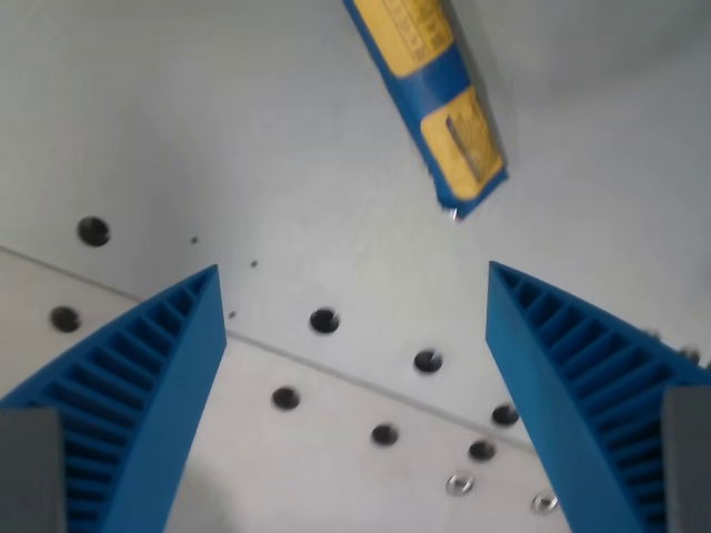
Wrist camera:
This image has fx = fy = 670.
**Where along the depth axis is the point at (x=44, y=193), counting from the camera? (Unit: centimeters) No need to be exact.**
37 cm

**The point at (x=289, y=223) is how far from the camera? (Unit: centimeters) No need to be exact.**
38 cm

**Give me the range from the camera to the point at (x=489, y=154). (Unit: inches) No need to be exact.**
13 in

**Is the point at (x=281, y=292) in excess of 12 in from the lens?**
yep

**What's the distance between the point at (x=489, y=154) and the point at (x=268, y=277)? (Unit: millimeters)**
143 mm

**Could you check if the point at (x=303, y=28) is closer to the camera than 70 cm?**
yep

